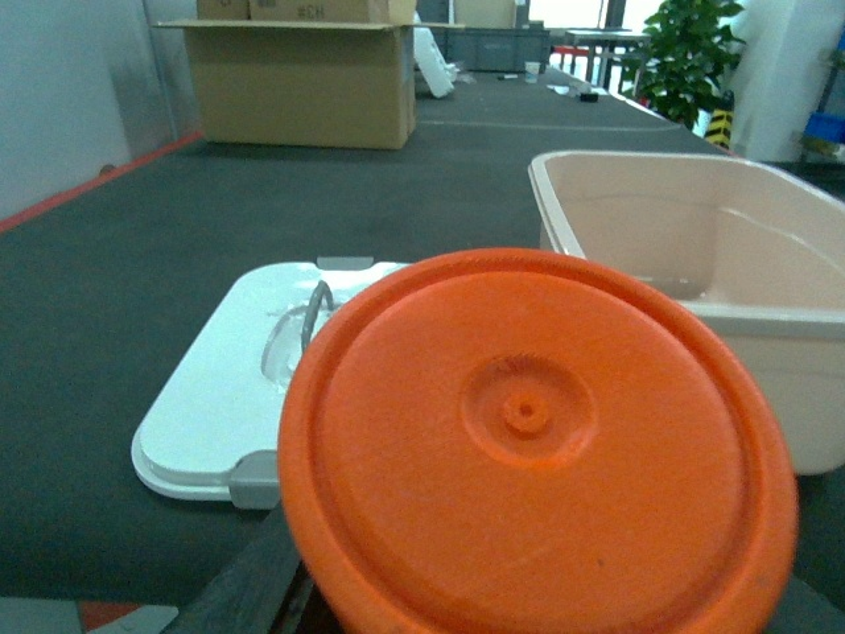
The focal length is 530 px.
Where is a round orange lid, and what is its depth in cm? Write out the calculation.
Location: (526, 448)
Edge pixels: (280, 441), (783, 441)
Size in pixels = 783 - 280 = 503 px
Actual size ≈ 6.1 cm
Depth = focal length × actual size / size in pixels = 530 × 6.1 / 503 = 6.4 cm
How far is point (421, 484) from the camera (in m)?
0.06
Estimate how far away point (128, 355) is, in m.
0.48
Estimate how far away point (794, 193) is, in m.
0.47
